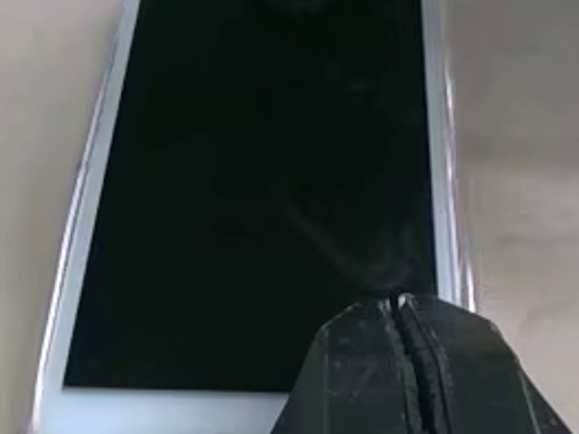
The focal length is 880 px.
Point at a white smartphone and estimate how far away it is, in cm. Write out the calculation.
Pixel: (267, 183)
Edge pixels: (76, 194), (470, 288)
Apparent size = √((470 − 76)² + (288 − 194)²) = 405 px
Physical size ≈ 6.3 cm
Distance from the camera = focal length × physical size / apparent size = 880 × 6.3 / 405 = 13.7 cm
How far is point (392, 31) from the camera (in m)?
0.156
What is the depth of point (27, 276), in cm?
13.3
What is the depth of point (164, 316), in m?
0.122
